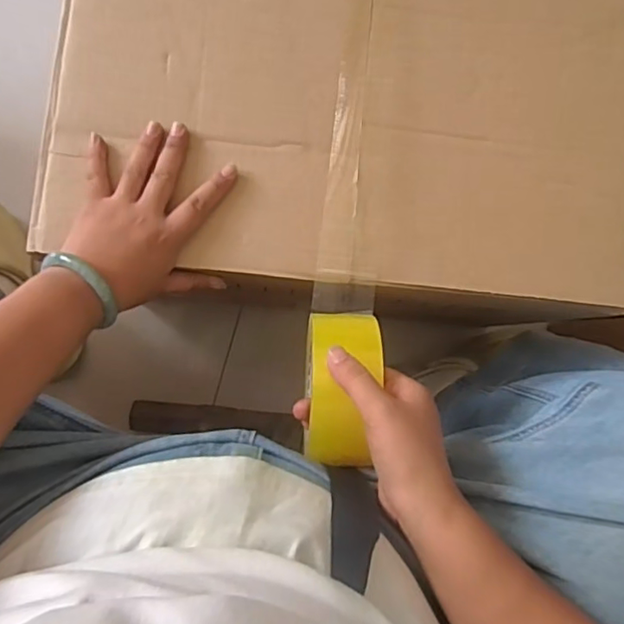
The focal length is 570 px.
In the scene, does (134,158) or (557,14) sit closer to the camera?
(134,158)

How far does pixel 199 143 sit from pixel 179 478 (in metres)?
0.274

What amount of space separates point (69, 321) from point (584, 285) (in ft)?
1.384

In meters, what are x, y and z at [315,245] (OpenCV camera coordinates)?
(0.003, -0.056, 0.473)

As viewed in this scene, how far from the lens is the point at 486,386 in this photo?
648mm

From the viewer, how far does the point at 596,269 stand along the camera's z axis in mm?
505

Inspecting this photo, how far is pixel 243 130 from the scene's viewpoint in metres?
0.485

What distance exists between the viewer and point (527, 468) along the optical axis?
1.377ft

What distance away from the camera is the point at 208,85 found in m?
0.484

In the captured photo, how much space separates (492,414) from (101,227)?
0.410 meters

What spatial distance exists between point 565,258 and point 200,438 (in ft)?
1.130

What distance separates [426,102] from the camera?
0.500 metres

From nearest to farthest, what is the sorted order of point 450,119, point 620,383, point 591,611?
point 591,611, point 620,383, point 450,119

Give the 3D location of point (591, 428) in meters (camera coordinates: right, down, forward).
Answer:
(0.207, 0.084, 0.427)

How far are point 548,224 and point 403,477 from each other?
278mm

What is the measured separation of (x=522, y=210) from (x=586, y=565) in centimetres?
28.3

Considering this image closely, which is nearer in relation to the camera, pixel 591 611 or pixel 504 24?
pixel 591 611

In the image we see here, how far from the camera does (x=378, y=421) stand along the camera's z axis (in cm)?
36.9

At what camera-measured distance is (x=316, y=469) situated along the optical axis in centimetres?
39.5

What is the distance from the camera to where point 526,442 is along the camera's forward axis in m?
0.433

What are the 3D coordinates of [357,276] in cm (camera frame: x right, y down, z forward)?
(3.8, -3.0, 47.4)

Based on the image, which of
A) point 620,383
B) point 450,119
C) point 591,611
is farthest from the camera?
point 450,119

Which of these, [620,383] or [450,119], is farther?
[450,119]
